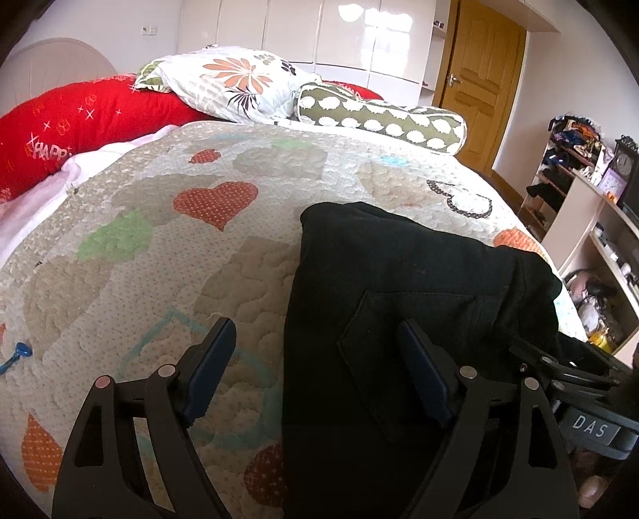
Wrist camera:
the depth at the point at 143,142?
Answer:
Looks like 38.5 centimeters.
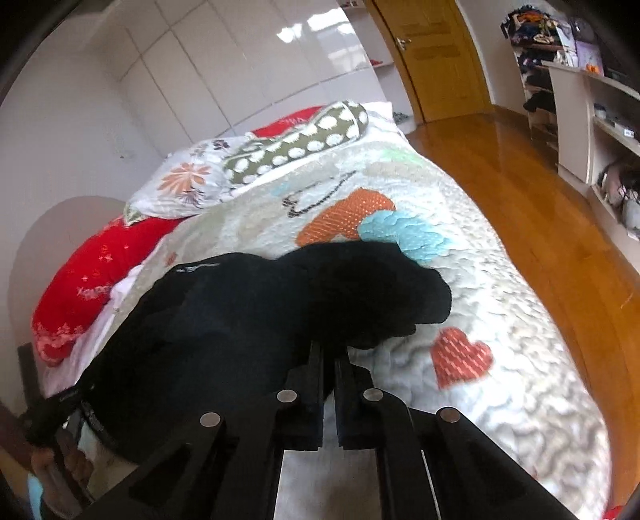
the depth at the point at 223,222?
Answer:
Looks like 46.1 centimeters.
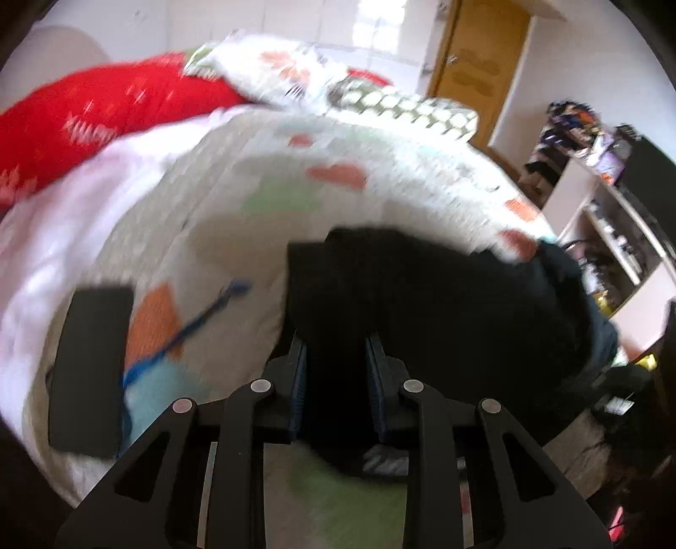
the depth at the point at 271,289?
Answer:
Looks like 21.3 centimeters.
